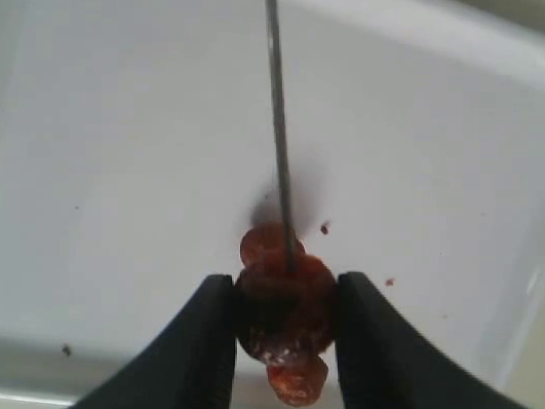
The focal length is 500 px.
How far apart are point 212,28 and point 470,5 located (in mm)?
104

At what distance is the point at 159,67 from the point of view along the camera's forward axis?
0.597 ft

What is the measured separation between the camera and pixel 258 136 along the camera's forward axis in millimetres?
197

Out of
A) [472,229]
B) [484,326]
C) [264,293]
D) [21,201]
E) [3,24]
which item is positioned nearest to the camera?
[264,293]

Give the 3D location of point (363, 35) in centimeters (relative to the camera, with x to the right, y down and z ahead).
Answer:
(3.6, -6.6, 19.3)

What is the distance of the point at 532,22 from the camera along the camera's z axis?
0.21m

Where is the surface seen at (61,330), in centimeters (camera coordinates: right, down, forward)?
(-8.4, 5.0, 20.9)

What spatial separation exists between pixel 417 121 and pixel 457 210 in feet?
0.15

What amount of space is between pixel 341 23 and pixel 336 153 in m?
0.05

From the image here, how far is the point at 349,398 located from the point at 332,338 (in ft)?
0.04

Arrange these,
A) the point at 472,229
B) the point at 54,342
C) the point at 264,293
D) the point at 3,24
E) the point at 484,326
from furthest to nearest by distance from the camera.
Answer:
the point at 484,326 > the point at 472,229 > the point at 54,342 > the point at 3,24 > the point at 264,293

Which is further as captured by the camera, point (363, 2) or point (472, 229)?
point (472, 229)

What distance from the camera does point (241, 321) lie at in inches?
4.43

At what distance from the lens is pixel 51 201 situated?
190 millimetres

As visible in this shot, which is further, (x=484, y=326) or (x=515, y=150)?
(x=484, y=326)

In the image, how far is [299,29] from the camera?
0.19 metres

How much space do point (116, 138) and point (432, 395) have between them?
149mm

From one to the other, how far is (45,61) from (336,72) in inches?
4.15

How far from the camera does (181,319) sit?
0.10 m

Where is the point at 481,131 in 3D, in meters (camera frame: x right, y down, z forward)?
(0.090, -0.032, 0.217)

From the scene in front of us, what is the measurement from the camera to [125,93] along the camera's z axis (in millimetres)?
183

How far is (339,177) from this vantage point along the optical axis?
0.688 feet

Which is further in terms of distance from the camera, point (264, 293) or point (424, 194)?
point (424, 194)
